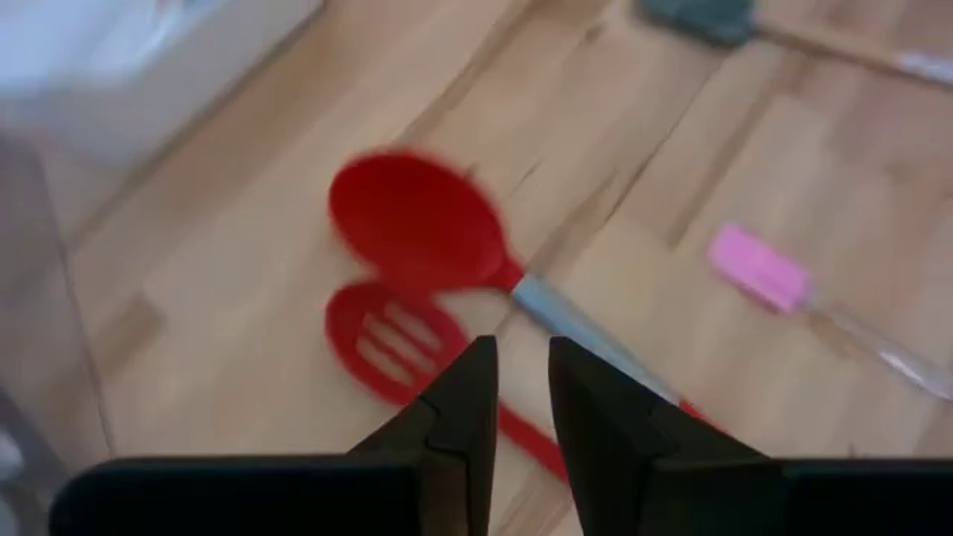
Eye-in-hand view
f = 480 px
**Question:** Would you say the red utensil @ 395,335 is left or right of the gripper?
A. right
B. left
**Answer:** B

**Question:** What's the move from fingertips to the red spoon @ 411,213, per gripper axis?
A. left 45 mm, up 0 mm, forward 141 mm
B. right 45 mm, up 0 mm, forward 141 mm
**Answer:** A

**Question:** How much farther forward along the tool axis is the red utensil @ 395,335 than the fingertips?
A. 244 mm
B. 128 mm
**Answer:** B

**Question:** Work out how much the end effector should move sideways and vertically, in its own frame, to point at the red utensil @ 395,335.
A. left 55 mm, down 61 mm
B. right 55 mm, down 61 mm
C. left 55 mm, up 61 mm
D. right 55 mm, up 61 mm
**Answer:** A

